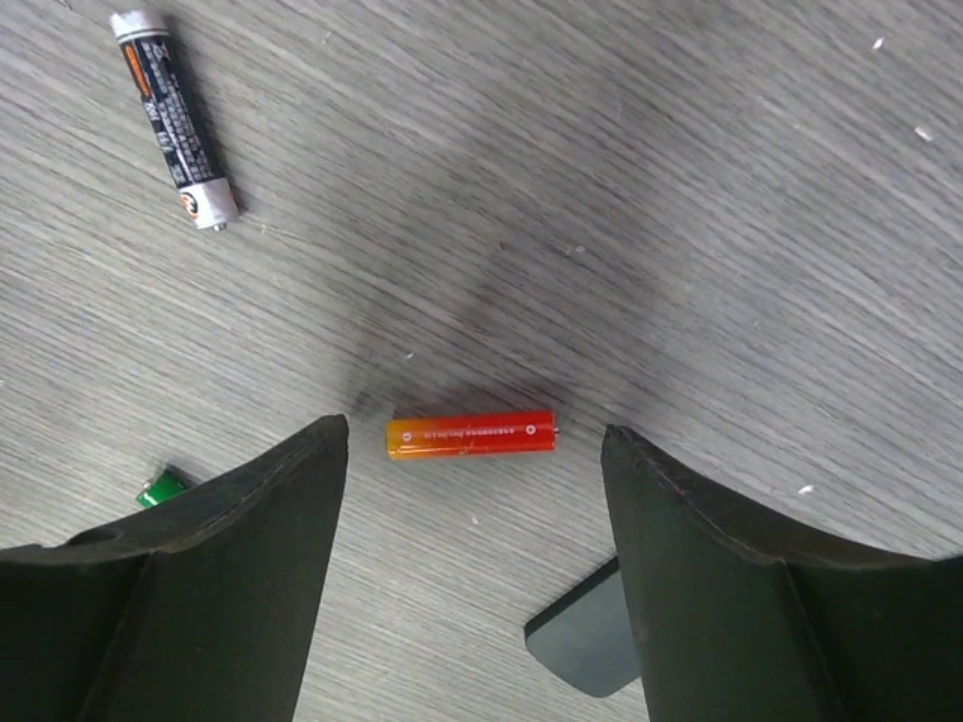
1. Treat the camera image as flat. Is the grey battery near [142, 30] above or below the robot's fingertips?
Above.
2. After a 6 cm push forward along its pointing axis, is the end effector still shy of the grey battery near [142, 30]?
No.
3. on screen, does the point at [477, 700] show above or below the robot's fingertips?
Below.
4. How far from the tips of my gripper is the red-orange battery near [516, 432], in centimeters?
~1.2 cm.
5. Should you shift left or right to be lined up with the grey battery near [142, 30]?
Left.
